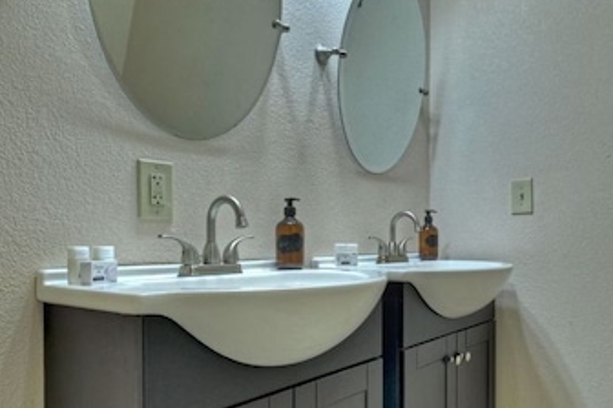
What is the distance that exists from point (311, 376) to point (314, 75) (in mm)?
872

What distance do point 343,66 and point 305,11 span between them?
0.19 metres

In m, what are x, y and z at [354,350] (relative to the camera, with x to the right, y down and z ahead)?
(0.10, 0.31, 1.06)

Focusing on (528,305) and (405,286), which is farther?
(528,305)

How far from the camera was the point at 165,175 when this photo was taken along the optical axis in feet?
3.78

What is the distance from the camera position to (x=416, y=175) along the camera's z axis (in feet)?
5.98

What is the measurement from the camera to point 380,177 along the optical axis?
1.68 metres

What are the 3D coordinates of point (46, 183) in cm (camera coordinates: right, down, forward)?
(-43, -3, 100)

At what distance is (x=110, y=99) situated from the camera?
43.3 inches

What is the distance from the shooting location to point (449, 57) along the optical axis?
6.06 feet

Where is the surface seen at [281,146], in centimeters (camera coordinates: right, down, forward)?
(-5, -14, 140)

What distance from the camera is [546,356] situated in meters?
1.50

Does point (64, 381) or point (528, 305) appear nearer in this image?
point (64, 381)

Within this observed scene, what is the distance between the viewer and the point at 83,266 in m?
0.93

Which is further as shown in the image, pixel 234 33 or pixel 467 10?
pixel 467 10

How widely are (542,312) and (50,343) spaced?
130 cm

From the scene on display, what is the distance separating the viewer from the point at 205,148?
48.9 inches

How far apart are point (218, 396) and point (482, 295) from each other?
802 mm

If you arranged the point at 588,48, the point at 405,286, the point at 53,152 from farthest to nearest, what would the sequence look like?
the point at 588,48, the point at 405,286, the point at 53,152

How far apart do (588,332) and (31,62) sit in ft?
4.92

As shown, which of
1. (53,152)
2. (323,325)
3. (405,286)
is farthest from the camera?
(405,286)

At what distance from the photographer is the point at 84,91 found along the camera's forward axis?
1062 millimetres

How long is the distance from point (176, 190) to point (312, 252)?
428 millimetres
